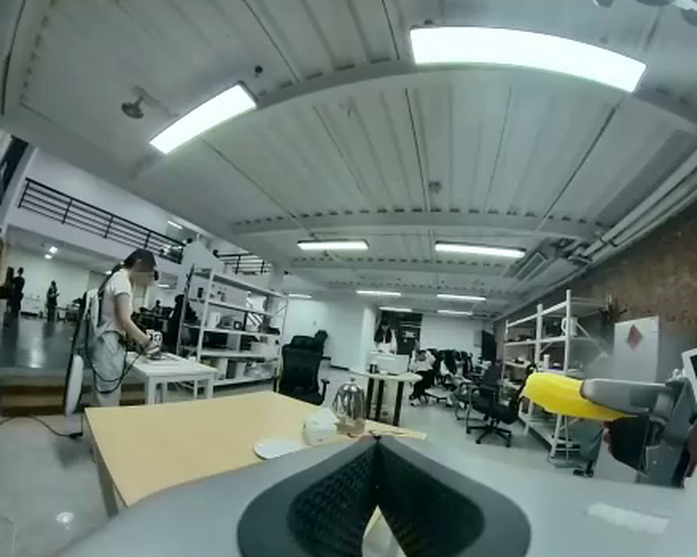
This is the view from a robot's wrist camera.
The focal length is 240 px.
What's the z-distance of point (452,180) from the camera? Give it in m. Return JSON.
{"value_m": 2.31}
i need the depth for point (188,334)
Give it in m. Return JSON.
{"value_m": 3.52}
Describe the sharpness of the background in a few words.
Soft and somewhat blurry
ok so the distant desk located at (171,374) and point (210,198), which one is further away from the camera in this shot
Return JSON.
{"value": "point (210,198)"}
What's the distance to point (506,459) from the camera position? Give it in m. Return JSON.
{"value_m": 1.73}
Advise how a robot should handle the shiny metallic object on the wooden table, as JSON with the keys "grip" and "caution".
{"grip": "close gently and evenly around its sides", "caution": "avoid knocking the white items beside it, and allow for reflections on its shiny surface"}
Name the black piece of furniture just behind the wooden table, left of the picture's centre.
An office chair
